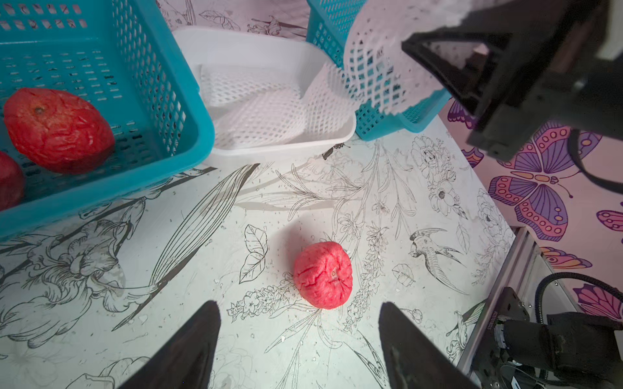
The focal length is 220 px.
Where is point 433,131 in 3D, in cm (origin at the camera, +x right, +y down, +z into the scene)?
(32.2, -13.7, 53.0)

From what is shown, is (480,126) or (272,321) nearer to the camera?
(480,126)

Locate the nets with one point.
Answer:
[263, 114]

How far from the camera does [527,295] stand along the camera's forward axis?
1.568ft

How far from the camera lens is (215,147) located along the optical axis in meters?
0.225

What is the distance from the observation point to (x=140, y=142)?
0.839 feet

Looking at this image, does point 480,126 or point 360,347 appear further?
point 360,347

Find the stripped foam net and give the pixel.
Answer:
(373, 64)

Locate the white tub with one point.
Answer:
(286, 149)

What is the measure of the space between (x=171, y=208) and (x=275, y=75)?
227mm

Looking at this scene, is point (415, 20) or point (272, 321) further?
point (272, 321)

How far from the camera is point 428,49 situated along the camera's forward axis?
16.7 centimetres

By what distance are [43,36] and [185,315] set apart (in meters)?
0.324

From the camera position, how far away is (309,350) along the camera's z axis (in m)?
0.265

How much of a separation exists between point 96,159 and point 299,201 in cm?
22.9

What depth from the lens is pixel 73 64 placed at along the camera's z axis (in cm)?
24.8

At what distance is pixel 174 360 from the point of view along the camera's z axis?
64 millimetres

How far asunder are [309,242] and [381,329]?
21.5cm

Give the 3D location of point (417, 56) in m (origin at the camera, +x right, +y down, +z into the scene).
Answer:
(0.091, -0.098, 0.170)

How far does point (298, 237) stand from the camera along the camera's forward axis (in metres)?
0.304
